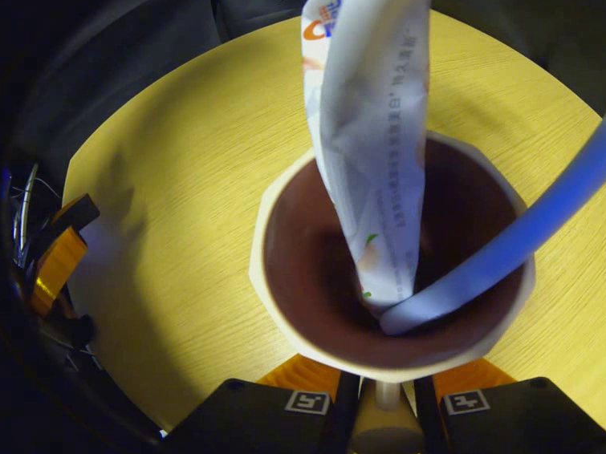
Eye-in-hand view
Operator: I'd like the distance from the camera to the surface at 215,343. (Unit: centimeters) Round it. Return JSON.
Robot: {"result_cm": 18}
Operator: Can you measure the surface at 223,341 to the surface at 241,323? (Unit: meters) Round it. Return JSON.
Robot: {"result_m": 0.03}
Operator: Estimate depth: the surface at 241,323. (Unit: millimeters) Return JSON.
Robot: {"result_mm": 175}
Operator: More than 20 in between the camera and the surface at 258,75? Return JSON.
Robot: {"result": false}
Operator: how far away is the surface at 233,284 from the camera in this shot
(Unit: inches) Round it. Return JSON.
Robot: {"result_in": 7}
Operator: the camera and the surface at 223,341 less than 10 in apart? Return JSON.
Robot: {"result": true}
